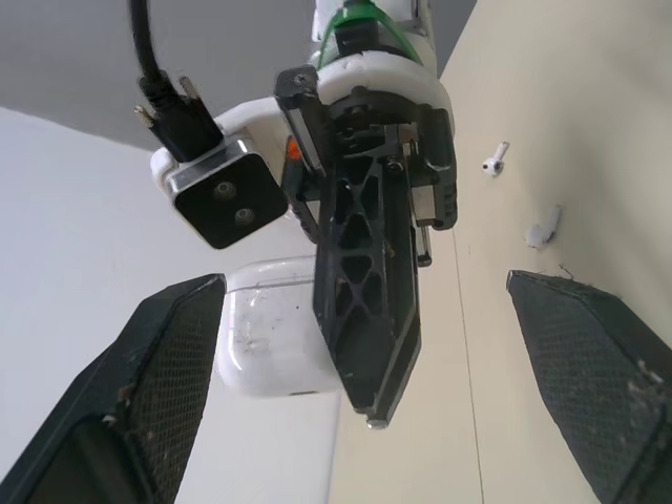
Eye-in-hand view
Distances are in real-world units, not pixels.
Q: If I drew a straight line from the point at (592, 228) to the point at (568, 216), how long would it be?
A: ~26 mm
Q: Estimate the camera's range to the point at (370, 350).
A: ~98 mm
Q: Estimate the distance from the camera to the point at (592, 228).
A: ~255 mm
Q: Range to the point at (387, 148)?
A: ~123 mm
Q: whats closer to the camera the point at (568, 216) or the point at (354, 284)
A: the point at (354, 284)
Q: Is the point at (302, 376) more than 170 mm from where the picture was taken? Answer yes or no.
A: no
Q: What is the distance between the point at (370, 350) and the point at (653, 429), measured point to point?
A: ~55 mm
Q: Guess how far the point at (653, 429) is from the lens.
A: ~57 mm
